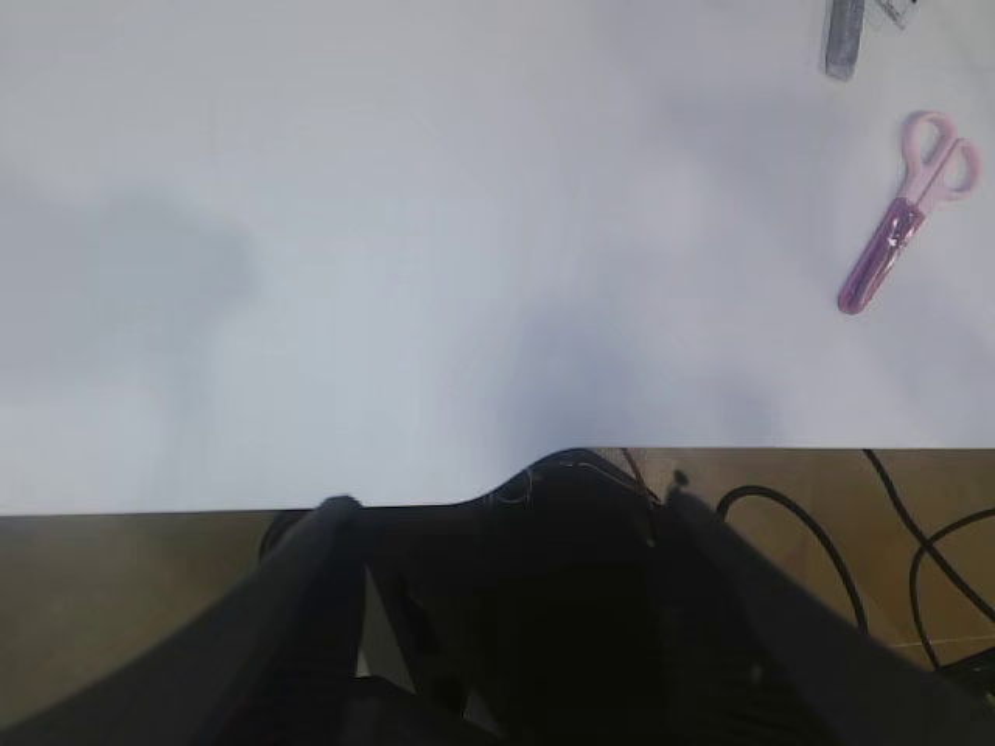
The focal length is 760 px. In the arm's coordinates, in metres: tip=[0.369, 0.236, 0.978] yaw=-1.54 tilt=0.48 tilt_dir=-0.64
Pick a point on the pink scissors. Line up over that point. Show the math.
Pink scissors: at (905, 218)
Spot straight below the gripper: (352, 421)
Offset right in the image ≈ 0.288 m
Offset up in the image ≈ 0.102 m
Image right, in the arm's axes = (cos(yaw), sin(yaw)) = (cos(-1.54), sin(-1.54)) = (0.031, -1.000)
Image up, in the arm's axes = (-sin(yaw), cos(yaw)) = (1.000, 0.031)
Move = offset right * image right + offset up * image up = 0.288 * (0.031, -1.000) + 0.102 * (1.000, 0.031) = (0.111, -0.285) m
Target = tip + move = (0.369, 0.236) + (0.111, -0.285) = (0.480, -0.049) m
Length of the move = sqrt(0.111^2 + (-0.285)^2) = 0.306 m
Already lined up (within 0.02 m)? 0.306 >= 0.02, so no
